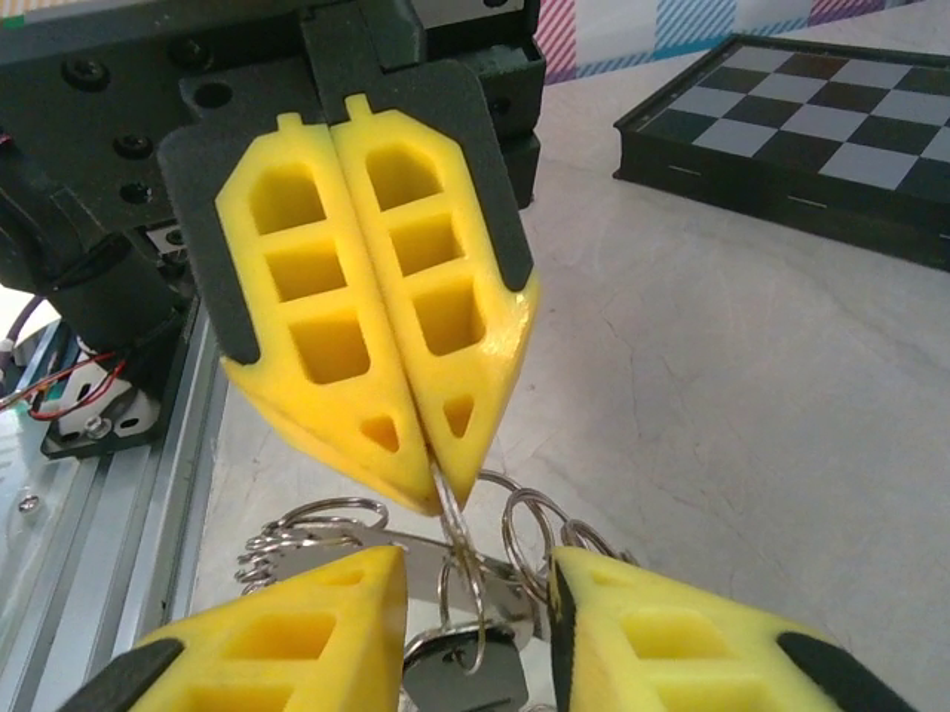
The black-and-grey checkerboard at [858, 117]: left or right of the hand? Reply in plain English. Aligning the TCP with the black-and-grey checkerboard at [858, 117] requires a shift to the right.
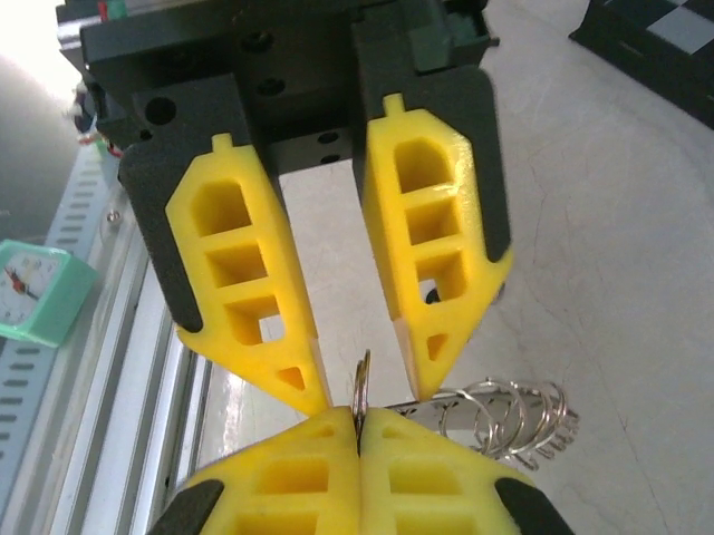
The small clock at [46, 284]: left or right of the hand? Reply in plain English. Aligning the TCP with the small clock at [46, 284] requires a shift to the left.
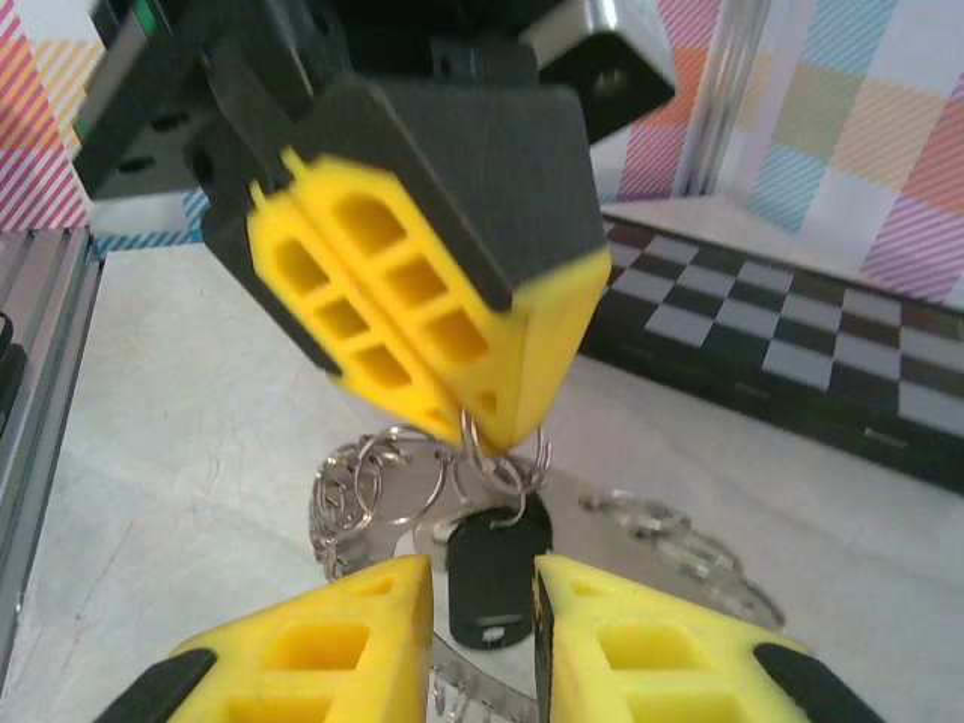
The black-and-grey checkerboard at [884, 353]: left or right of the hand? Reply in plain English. Aligning the TCP with the black-and-grey checkerboard at [884, 353] requires a shift to the right.
